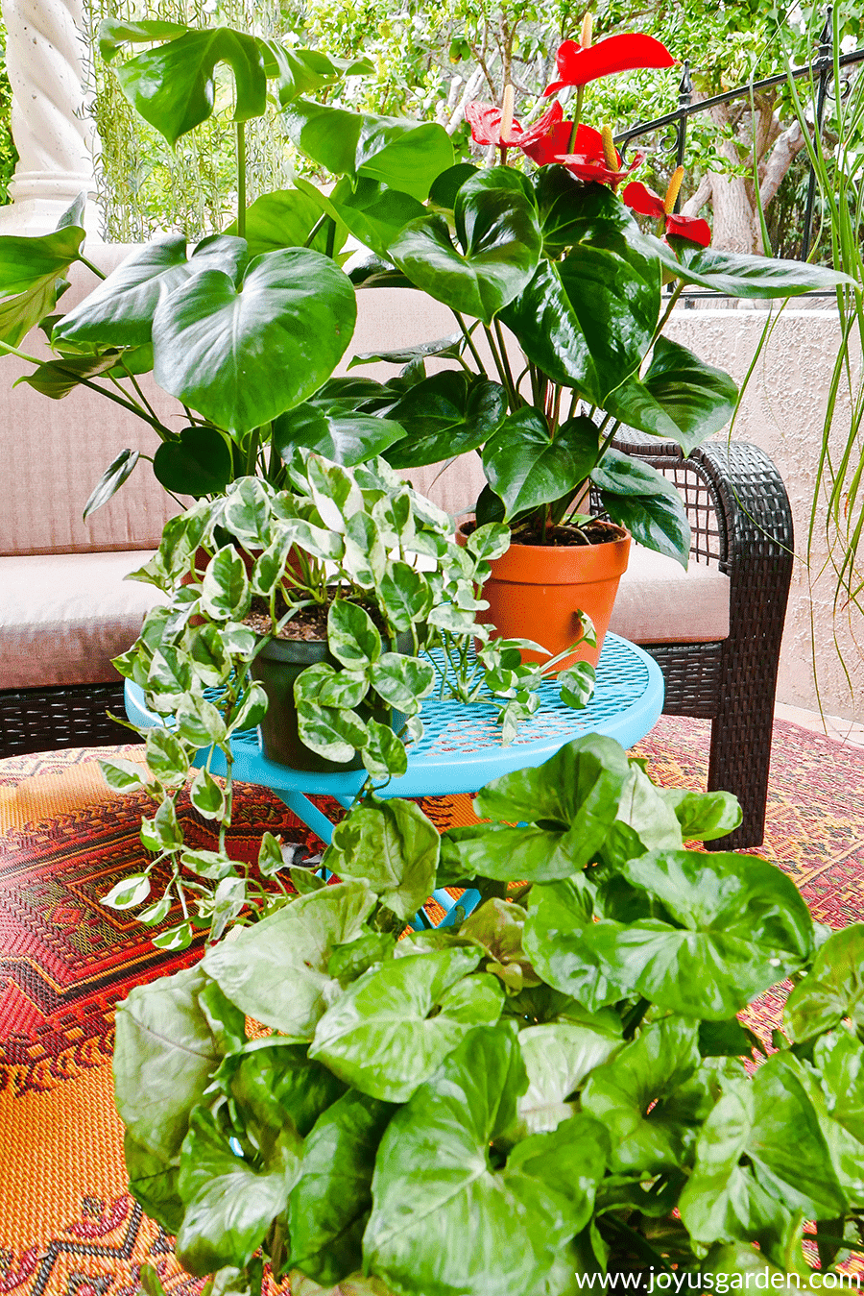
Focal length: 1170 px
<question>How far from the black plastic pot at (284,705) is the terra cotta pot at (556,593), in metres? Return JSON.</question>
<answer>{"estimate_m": 0.342}</answer>
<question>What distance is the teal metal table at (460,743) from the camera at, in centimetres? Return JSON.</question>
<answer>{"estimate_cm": 119.0}</answer>
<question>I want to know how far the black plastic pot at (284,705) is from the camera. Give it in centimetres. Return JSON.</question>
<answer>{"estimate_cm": 107.2}</answer>
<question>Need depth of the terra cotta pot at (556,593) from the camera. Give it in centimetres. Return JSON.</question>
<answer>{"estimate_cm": 125.1}</answer>
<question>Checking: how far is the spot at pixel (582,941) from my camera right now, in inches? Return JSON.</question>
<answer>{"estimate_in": 27.4}</answer>
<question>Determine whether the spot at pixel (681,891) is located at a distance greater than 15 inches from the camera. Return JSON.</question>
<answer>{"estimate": true}</answer>
